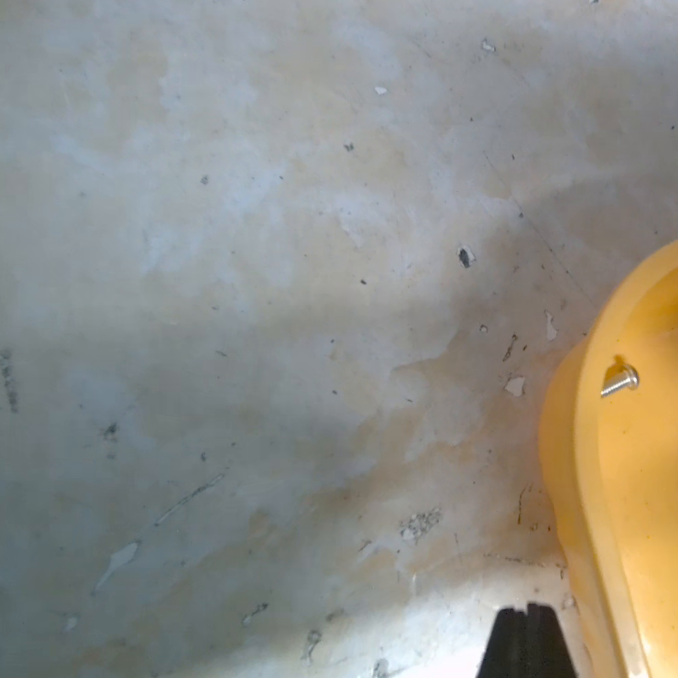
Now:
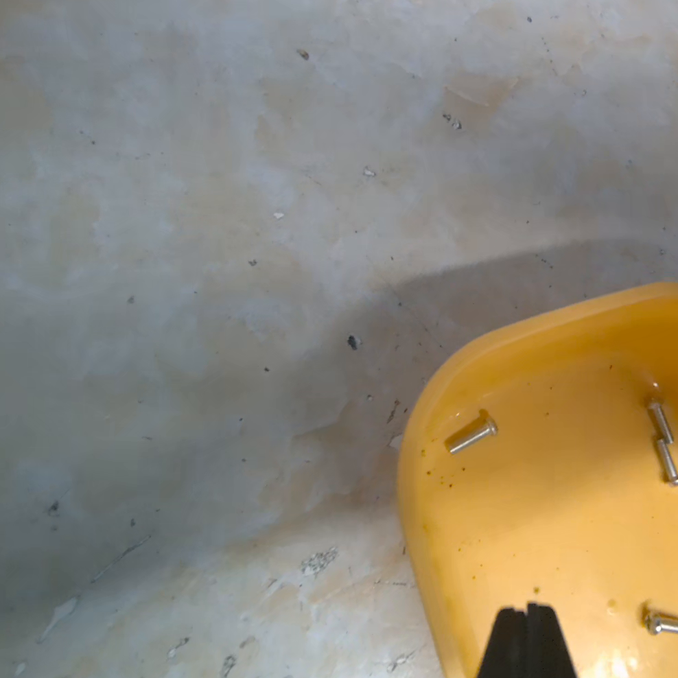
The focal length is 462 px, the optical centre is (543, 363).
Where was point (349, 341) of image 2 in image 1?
[461, 256]
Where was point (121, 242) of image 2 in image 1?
[193, 106]
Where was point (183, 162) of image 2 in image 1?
[268, 12]
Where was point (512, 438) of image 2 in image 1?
[649, 394]
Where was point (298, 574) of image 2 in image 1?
[395, 537]
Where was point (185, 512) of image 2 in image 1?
[265, 450]
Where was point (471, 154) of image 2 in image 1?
[609, 35]
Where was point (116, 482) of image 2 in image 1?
[184, 405]
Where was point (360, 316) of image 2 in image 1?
[474, 226]
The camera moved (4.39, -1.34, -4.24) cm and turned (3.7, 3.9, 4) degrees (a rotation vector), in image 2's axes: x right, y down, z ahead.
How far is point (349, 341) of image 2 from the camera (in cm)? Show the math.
In image 1: (461, 256)
Lens distortion: small, but non-square pixels can throw off triangulation
Estimated depth ≈ 20.6 cm
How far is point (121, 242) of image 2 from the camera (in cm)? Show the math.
In image 1: (193, 106)
Lens distortion: small, but non-square pixels can throw off triangulation
Estimated depth ≈ 18.5 cm
